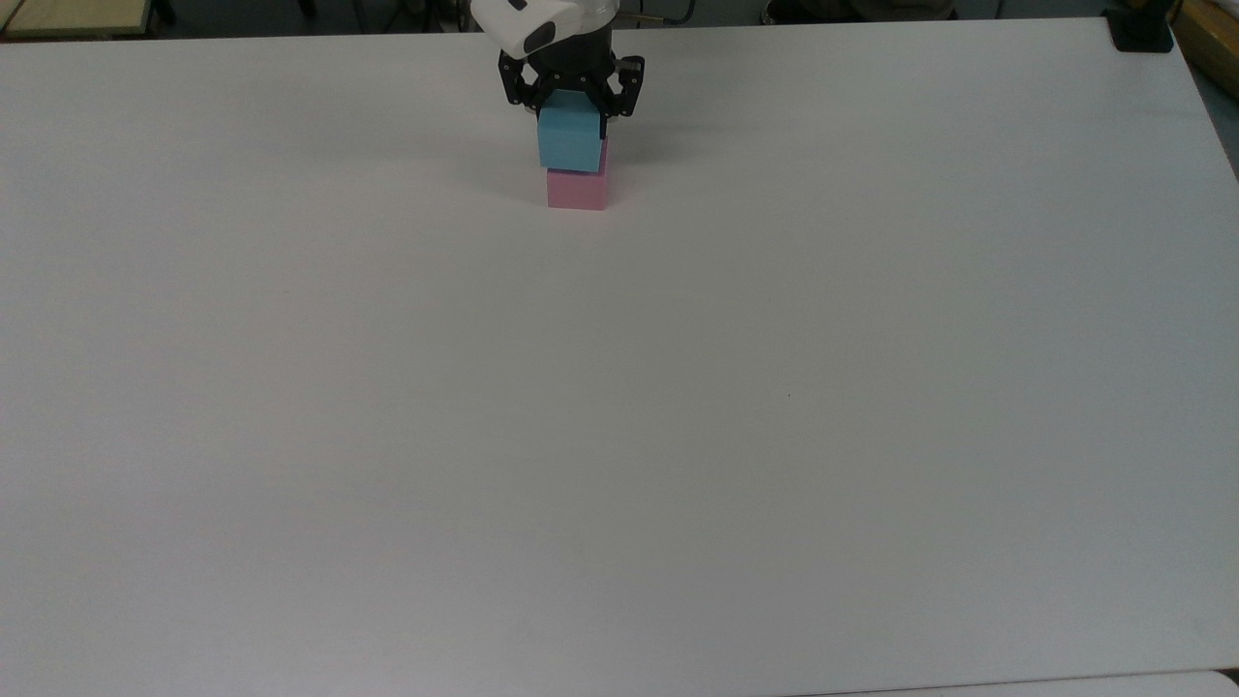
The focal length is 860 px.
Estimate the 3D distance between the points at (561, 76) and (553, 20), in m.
0.124
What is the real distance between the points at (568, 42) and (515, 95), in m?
0.121
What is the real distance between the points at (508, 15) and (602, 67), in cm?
13.3
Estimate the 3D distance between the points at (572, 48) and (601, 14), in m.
0.047
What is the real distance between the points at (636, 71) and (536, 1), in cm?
14.7
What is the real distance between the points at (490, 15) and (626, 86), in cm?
17.0
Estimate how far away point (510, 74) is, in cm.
83.9
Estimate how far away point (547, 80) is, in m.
0.831
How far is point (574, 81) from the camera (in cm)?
84.2
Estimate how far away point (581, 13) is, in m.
0.723
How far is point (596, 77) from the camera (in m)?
0.833
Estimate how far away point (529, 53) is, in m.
0.820
